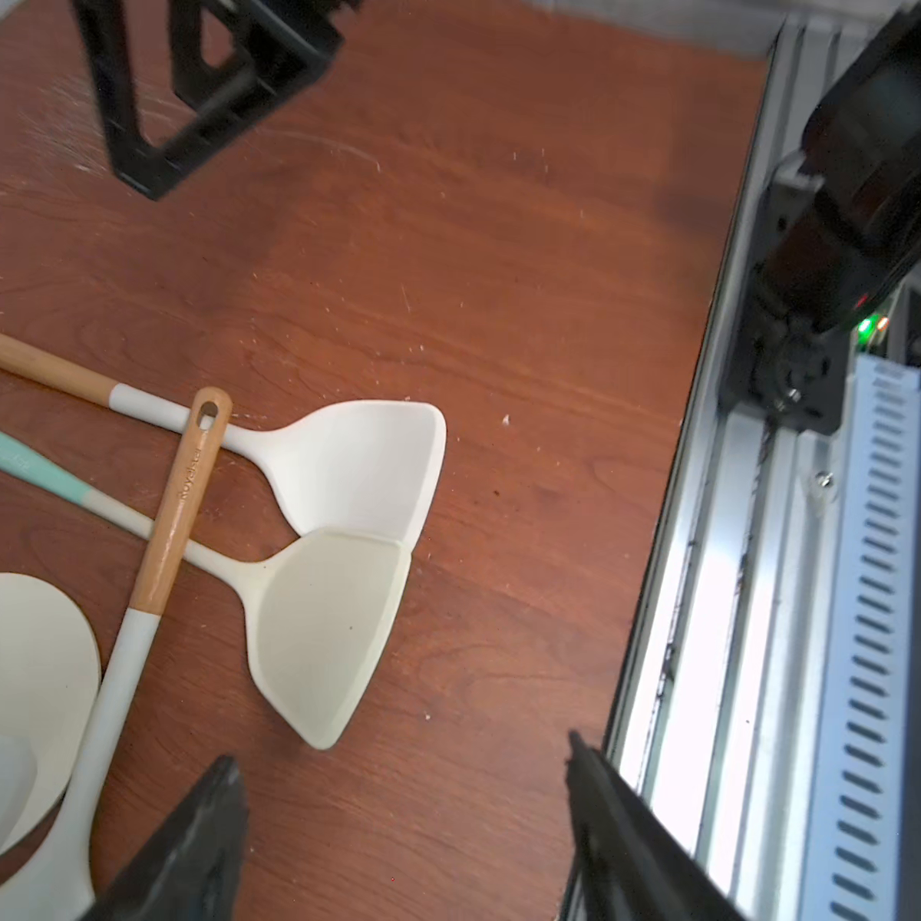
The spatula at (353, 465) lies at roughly 30.1 centimeters from the camera.
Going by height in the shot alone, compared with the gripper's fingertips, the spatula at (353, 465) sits higher.
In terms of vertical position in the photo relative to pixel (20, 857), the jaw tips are further up.
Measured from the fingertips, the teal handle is 34.4 centimeters away.
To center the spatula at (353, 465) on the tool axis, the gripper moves 3.3 centimeters to the left and 4.3 centimeters down.
